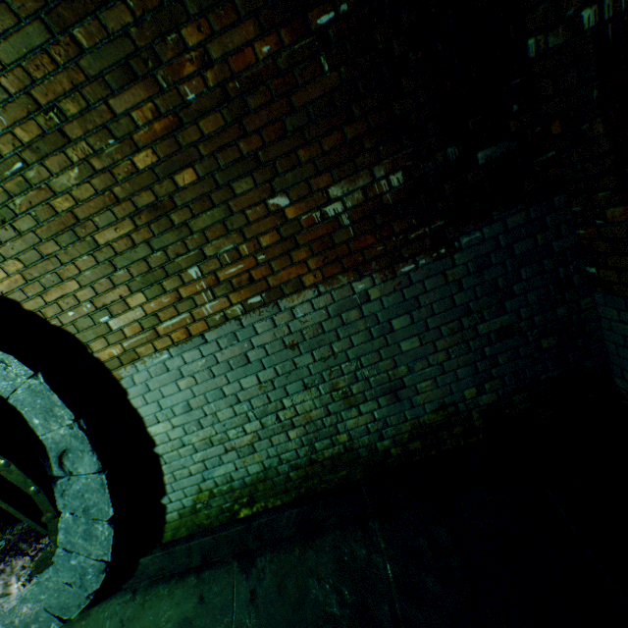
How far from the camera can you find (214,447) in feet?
8.66

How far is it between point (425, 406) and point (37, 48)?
3.15 metres

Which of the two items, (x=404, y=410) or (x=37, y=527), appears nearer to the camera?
(x=404, y=410)

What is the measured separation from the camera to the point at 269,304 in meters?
2.30

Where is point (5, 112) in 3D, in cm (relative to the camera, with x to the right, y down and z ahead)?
(-166, -109, 169)

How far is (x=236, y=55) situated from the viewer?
5.55 ft

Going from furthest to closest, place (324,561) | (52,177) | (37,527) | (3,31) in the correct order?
1. (37,527)
2. (324,561)
3. (52,177)
4. (3,31)

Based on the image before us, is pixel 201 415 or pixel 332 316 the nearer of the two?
pixel 332 316

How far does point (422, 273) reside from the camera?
2197mm

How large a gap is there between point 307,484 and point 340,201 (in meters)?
2.29

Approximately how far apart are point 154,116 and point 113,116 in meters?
0.22

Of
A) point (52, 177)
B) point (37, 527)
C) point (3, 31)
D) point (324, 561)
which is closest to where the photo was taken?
point (3, 31)

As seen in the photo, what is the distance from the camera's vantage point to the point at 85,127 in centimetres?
179

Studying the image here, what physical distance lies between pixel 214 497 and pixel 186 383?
1101mm

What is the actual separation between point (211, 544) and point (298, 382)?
5.59ft

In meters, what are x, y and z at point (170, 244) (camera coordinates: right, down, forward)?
(-1.00, -0.48, 2.18)

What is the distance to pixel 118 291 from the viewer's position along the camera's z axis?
90.3 inches

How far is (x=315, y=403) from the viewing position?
8.18 feet

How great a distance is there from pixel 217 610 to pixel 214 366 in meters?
1.94

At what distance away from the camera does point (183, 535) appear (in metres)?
2.88

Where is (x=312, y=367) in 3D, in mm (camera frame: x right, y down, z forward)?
(-11, 412, 2418)

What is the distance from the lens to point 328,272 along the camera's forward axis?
2.22 m

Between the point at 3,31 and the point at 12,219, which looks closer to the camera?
the point at 3,31
